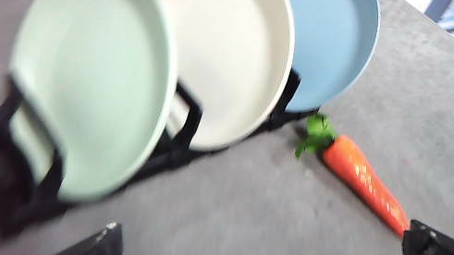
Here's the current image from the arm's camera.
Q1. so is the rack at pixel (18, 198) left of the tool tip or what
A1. Yes

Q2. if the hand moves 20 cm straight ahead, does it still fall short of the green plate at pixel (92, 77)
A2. Yes

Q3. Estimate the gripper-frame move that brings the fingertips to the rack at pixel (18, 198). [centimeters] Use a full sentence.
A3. Using the gripper's own axes, the move from the fingertips to the rack at pixel (18, 198) is 20.6 cm left, 8.8 cm down and 20.1 cm forward.

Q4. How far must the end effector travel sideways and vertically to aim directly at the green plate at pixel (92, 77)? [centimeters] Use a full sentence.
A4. The horizontal and vertical correction to target the green plate at pixel (92, 77) is 15.7 cm left and 0.1 cm up.

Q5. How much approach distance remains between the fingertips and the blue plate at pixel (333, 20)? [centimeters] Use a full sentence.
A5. The axial distance from the jaws to the blue plate at pixel (333, 20) is 43.6 cm.

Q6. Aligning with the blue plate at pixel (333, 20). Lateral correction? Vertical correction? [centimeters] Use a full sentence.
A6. To center the blue plate at pixel (333, 20) on the tool axis, the gripper moves 8.5 cm right and 4.1 cm up.

